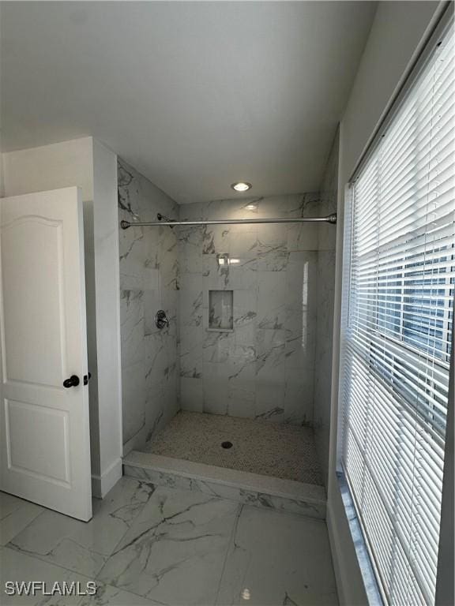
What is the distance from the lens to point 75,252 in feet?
4.80

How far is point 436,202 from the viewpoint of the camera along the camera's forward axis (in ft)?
1.82

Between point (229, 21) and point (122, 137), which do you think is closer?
point (229, 21)

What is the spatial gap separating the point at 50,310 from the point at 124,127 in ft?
3.98

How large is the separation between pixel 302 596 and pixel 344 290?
1.49 m

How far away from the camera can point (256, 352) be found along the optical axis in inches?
106

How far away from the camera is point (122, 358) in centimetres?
191

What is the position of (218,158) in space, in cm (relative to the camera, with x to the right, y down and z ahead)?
(-7, -108, 183)

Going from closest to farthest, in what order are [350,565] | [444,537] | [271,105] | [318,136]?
[444,537] < [350,565] < [271,105] < [318,136]

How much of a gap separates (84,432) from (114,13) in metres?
1.99

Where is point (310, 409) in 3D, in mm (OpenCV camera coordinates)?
(878, 1127, 2594)

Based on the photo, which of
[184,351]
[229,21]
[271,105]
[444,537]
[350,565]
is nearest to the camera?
[444,537]

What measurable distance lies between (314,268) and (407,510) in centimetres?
211

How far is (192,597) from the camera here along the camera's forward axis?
1165mm

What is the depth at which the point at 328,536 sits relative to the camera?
1.46 metres

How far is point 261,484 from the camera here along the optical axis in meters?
1.68

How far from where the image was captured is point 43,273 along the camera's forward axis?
1.54 m

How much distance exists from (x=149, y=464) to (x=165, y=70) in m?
2.41

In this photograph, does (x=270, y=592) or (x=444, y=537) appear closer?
(x=444, y=537)

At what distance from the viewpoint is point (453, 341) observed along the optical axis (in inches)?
17.6

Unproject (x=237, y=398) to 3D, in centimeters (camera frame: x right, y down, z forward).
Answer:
(11, 107, 278)

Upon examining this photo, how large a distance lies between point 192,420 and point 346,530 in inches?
72.9

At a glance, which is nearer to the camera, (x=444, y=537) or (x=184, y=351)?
(x=444, y=537)
